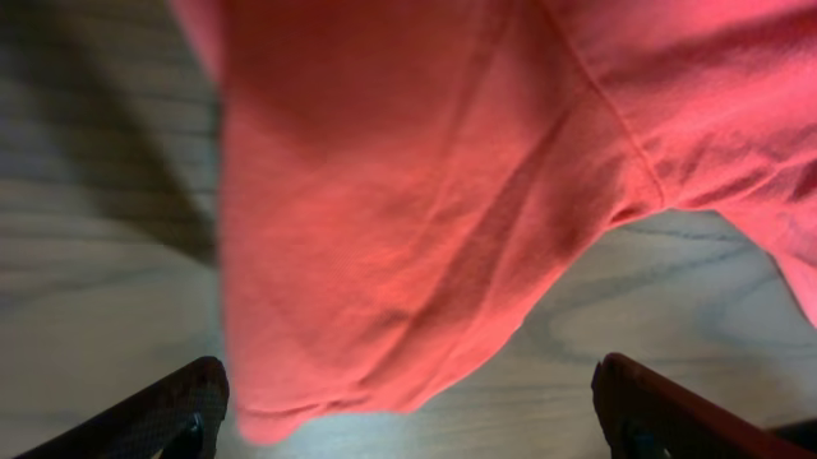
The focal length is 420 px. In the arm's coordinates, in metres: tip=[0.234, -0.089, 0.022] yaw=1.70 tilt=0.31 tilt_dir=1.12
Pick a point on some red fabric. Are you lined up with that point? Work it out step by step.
Red fabric: pixel (461, 131)
Going straight down, the gripper lands at: (386, 307)
Error right in the picture ≈ 0.021 m
Error up in the picture ≈ 0.045 m
Picture right, in the arm's axes = (cos(yaw), sin(yaw)) = (cos(1.70), sin(1.70)) = (-0.129, 0.992)
Picture up, in the arm's axes = (-sin(yaw), cos(yaw)) = (-0.992, -0.129)
Move = error right × picture right + error up × picture up = 0.021 × (-0.129, 0.992) + 0.045 × (-0.992, -0.129) = (-0.047, 0.015) m
New position = tip + move = (0.234, -0.089) + (-0.047, 0.015) = (0.187, -0.074) m
Distance to move = √((-0.047)² + 0.015²) = 0.049 m
Lined up (within 0.02 m)? 0.049 ≥ 0.02, so no
